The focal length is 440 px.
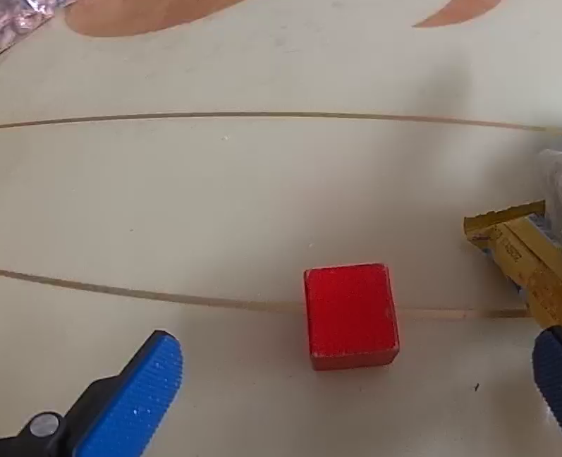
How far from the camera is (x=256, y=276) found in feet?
0.584

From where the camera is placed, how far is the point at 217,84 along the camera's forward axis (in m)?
0.235

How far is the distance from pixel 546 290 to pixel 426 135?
0.103 metres

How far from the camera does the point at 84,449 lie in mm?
69

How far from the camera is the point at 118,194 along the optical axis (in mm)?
208

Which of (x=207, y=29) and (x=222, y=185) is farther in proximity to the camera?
(x=207, y=29)

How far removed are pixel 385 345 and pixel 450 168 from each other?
0.326ft

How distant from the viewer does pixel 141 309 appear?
178 millimetres

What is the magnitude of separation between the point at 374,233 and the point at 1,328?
0.190m

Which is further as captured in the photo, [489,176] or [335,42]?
[335,42]

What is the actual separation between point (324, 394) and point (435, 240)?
0.257ft

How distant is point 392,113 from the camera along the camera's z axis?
0.685 feet

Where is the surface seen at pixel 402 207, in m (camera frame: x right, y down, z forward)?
(0.052, -0.009, 0.183)

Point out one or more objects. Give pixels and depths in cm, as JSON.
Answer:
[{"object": "yellow wrapper", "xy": [556, 281], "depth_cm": 12.0}, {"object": "red cube", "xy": [350, 317], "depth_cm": 13.5}, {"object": "cream table", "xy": [246, 183], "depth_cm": 20.0}]

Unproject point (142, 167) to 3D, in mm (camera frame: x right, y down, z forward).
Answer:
(-72, -30, 214)

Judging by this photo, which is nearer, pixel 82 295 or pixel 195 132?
pixel 82 295

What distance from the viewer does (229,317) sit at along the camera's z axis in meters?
0.172

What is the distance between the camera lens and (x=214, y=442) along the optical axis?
149 millimetres
